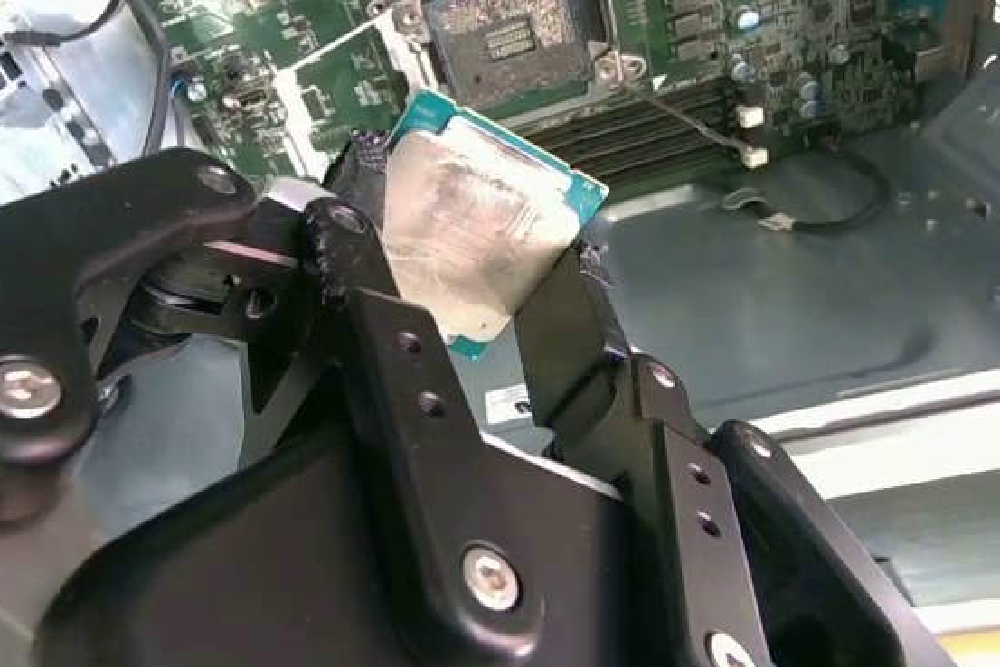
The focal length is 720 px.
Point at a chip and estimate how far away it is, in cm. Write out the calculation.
Location: (507, 35)
Endpoints: (438, 56), (579, 18)
Size in the image = √((579 - 438)² + (56 - 18)²) = 146 px
Physical size ≈ 5.8 cm
Distance = focal length · physical size / size in the image = 720 · 5.8 / 146 = 28.6 cm
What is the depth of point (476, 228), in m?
0.146
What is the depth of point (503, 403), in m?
0.265
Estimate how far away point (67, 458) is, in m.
0.060
